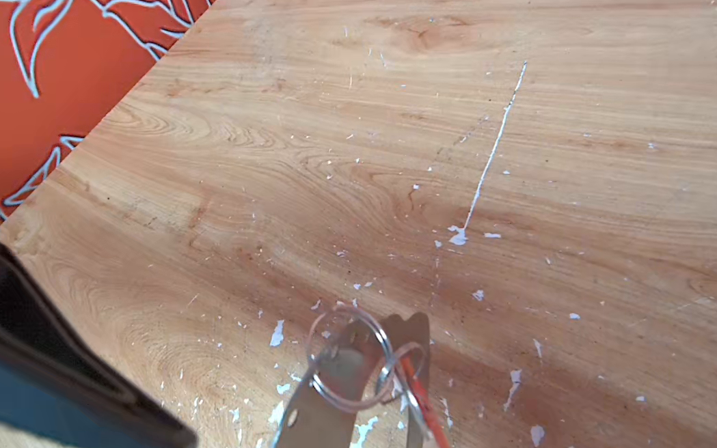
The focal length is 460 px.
For the orange-red key near (430, 419) and the point at (53, 239), whose distance to the camera is larger? Answer: point at (53, 239)
Tell me how far into the scene the point at (377, 227) sits, measured from the camera. In cm, please. Number only. Answer: 35.6
distance camera the point at (143, 33)
In cm, please. Number only. Answer: 71.7
Which is closer to the camera if you compare the point at (72, 95) and the point at (282, 216)? Answer: point at (282, 216)
If I'm looking through this camera, how far away is the point at (97, 311)? In cm, please. Number only. Answer: 39.3
